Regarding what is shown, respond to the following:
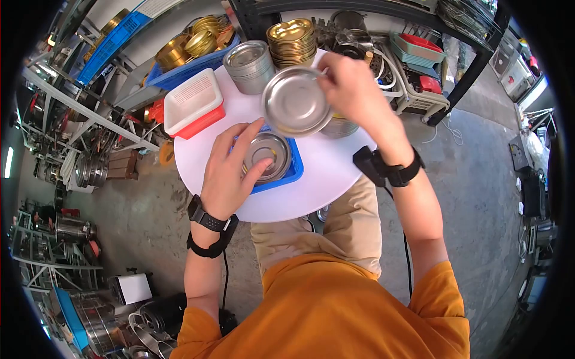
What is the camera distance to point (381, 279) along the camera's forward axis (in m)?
0.905

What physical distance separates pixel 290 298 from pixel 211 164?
26.1cm

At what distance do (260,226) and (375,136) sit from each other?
480 millimetres

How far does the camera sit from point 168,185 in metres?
1.386

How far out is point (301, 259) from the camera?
20.41 inches

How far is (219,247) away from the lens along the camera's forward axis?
0.293 metres

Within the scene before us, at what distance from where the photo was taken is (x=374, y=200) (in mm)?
523

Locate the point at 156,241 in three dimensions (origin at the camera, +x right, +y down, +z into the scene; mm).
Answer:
(-1102, 543, 1257)

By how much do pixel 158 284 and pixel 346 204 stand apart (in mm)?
1676

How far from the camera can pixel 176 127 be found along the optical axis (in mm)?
395

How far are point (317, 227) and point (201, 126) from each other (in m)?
0.792

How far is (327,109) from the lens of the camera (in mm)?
257

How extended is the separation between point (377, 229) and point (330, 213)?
0.189 m

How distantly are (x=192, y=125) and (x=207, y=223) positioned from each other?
0.293 meters

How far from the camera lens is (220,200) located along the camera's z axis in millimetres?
247

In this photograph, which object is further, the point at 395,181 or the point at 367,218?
the point at 367,218

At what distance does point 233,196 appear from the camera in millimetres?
254

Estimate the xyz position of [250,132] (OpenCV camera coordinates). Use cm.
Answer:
(-4.5, -6.4, 24.2)

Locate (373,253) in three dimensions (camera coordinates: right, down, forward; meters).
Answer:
(0.256, 0.210, 0.447)
